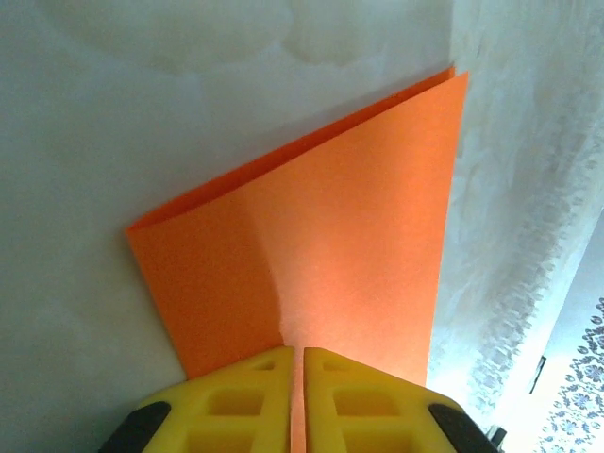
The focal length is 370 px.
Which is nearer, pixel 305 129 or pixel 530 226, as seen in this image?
pixel 305 129

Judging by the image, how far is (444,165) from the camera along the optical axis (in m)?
0.116

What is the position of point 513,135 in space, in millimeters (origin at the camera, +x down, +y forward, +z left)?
(-40, 158, -93)

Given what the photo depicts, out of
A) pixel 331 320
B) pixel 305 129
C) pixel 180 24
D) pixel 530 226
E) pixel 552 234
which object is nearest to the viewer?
pixel 180 24

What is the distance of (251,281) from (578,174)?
0.327m

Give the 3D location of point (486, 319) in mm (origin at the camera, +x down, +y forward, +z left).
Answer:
(57, 234, -121)

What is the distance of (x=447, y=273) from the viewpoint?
15.7 centimetres

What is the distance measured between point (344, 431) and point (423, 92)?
0.270ft

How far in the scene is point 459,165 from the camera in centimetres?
12.9

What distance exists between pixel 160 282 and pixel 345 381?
39 mm

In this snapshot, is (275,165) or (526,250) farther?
(526,250)

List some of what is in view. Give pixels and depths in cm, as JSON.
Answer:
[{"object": "paper", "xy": [330, 236], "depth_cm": 8.9}]

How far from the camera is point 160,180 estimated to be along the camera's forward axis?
56mm

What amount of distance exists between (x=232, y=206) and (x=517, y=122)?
0.145 m

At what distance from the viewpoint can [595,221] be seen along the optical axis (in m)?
0.496

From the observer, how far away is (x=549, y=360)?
0.645m

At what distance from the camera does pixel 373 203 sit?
9.7 centimetres

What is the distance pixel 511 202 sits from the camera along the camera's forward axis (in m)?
0.188
